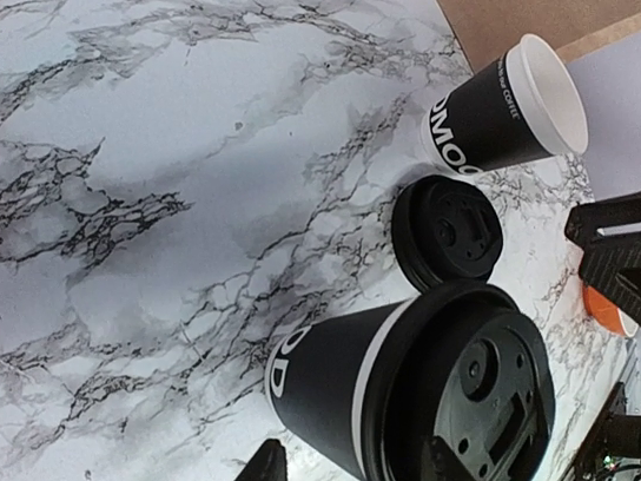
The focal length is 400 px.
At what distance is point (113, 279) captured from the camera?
0.562ft

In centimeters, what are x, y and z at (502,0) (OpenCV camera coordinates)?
(17.3, -23.7, 31.3)

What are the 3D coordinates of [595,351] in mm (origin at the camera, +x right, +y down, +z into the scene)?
(360, 146, 422)

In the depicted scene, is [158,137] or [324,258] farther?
[324,258]

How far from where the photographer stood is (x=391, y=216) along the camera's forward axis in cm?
26.7

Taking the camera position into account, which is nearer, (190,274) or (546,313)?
(190,274)

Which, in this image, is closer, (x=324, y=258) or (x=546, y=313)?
(x=324, y=258)

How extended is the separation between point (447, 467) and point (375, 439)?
0.03 metres

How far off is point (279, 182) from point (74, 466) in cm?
18.7

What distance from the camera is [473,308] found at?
0.393 ft

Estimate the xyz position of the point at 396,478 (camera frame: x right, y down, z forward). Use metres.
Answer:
(0.021, 0.069, 0.100)

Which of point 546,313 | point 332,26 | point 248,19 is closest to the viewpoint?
point 248,19

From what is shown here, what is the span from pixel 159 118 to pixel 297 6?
142 millimetres

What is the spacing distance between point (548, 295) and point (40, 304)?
42.8 cm

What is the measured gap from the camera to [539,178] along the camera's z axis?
399 millimetres

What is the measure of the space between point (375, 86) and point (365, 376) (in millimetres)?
234

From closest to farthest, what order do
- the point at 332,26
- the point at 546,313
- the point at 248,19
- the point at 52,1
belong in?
the point at 52,1 < the point at 248,19 < the point at 332,26 < the point at 546,313

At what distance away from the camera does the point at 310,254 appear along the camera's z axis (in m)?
0.23

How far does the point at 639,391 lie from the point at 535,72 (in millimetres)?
674

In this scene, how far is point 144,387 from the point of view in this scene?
0.17 metres

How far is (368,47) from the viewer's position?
289mm

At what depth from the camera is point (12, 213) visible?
0.15 meters

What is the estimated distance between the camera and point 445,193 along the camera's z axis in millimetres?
263
